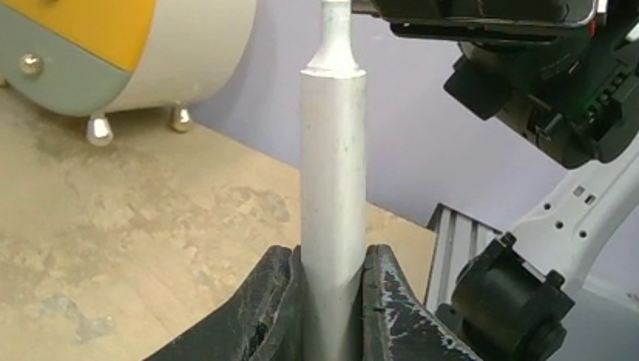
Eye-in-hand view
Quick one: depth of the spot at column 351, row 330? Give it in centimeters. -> approximately 13.0cm
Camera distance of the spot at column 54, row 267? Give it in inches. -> approximately 21.9in
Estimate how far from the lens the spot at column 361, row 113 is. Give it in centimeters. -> approximately 12.4cm
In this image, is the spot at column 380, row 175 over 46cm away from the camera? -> yes
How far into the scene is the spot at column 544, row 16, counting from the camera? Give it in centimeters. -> approximately 16.2cm
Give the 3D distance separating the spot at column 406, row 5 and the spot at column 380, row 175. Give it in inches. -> approximately 27.0in
